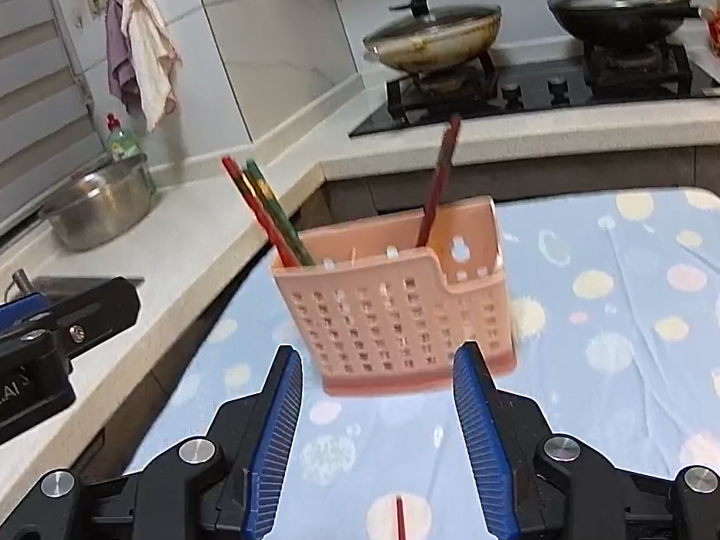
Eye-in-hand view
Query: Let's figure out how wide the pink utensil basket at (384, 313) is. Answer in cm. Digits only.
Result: 17.8
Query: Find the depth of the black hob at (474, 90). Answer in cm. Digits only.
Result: 96.8
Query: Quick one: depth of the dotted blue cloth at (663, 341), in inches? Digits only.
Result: 14.6
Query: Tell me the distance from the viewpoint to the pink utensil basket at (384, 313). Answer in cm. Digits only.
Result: 37.8
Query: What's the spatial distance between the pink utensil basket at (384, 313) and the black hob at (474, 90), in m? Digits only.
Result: 0.729
